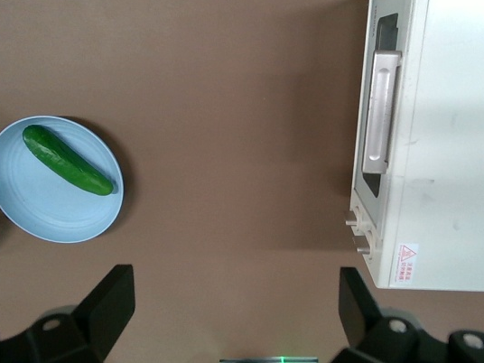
The span of the handle from edge to edge is 1 inch.
In real life, the handle is about 5 inches long.
The photo places the handle at a depth of 15 inches.
Between the oven at x=469, y=130 and the plate at x=36, y=201, the distance is 26 inches.
The depth of the oven is 14 inches.
